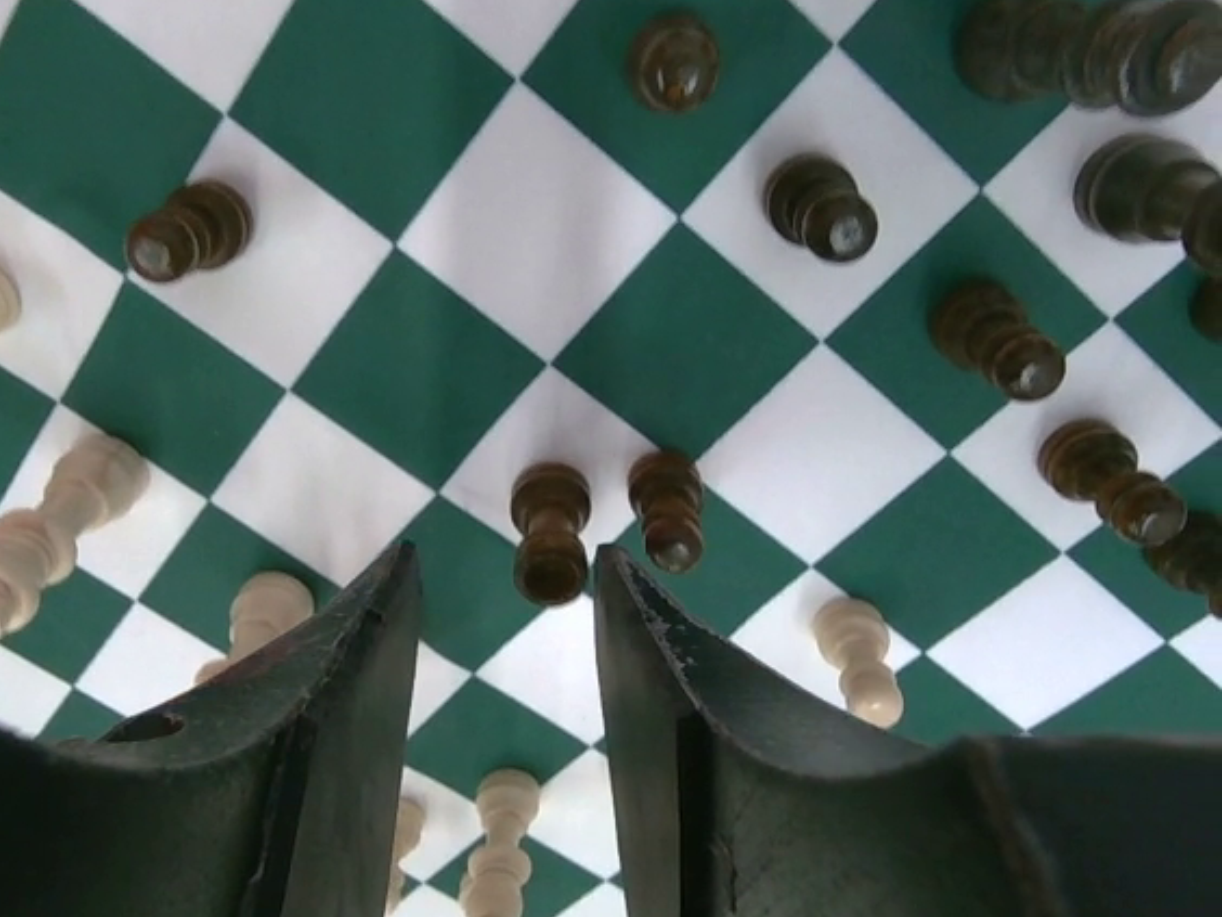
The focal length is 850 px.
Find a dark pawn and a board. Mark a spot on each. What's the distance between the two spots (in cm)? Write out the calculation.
Dark pawn: at (1088, 462), depth ≈ 15.8 cm
Board: at (508, 267), depth ≈ 15.9 cm
Difference across the image ≈ 11.5 cm
Depth difference = 15.9 - 15.8 = 0.1 cm
Total distance = sqrt(difference across the image^2 + depth difference^2) = sqrt(11.5^2 + 0.1^2) = 11.5 cm
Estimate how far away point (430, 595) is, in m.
0.195
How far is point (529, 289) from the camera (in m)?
0.161
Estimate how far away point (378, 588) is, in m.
0.116
